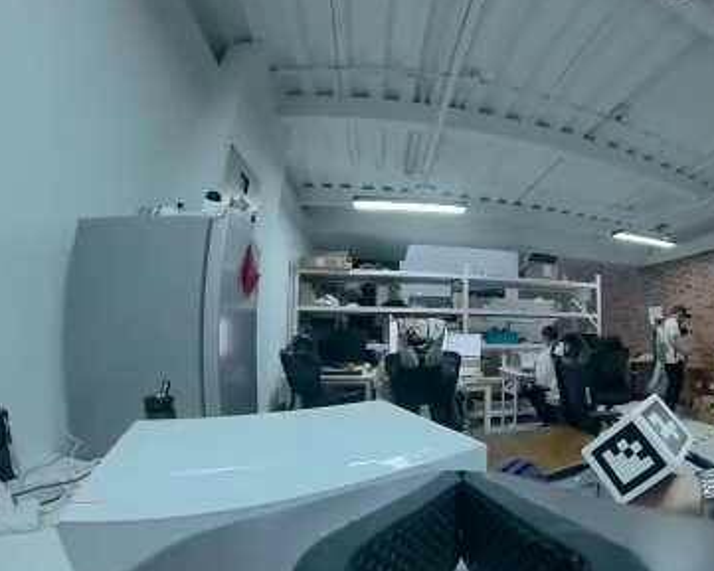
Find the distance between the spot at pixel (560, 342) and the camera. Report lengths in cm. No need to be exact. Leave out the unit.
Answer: 125
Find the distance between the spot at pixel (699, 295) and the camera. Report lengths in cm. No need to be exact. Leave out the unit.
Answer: 246
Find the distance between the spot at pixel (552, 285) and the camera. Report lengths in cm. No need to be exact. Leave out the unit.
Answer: 322
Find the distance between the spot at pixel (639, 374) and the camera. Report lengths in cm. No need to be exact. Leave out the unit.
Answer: 313
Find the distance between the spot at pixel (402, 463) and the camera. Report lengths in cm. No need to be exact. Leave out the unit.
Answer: 30
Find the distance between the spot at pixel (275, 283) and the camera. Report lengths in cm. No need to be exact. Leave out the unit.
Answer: 307
